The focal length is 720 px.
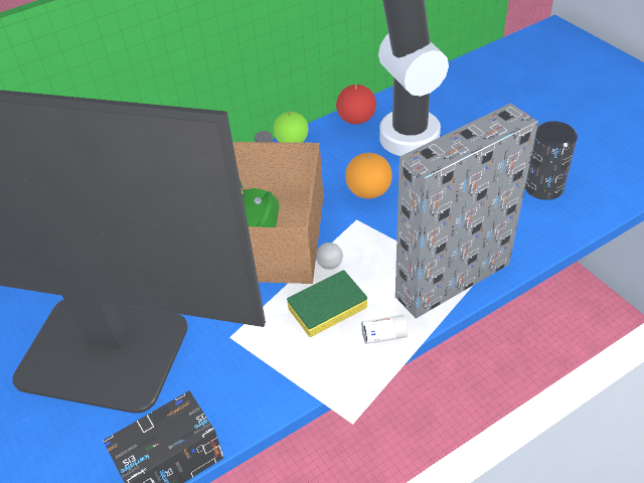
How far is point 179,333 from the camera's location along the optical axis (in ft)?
3.47

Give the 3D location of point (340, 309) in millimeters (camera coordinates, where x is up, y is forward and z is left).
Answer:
(-100, 1052, -27)

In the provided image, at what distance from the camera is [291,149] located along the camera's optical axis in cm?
118.2

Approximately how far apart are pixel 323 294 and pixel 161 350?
9.87 inches

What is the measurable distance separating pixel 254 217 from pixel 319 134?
32.5 centimetres

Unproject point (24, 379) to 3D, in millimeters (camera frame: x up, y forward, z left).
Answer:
(-197, 1016, 423)

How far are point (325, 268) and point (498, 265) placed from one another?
26.7 centimetres

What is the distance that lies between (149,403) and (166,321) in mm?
139

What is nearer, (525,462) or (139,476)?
(525,462)

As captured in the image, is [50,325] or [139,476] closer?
[139,476]

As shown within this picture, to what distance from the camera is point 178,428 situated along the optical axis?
880mm

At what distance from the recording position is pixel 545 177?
1.18 m

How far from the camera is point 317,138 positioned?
137.3 centimetres

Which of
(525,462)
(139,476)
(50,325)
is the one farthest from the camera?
(50,325)

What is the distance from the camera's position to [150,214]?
79.1cm

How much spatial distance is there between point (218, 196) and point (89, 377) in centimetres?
42.3

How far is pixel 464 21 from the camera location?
172.5cm

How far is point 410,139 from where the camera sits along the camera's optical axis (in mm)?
1300

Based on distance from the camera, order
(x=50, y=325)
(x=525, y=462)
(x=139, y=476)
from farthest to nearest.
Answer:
(x=50, y=325) > (x=139, y=476) > (x=525, y=462)

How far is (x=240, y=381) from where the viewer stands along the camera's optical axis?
1007 millimetres

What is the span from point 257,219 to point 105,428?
378 mm

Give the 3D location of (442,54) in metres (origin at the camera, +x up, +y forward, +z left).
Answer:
(0.309, 1.189, -0.199)
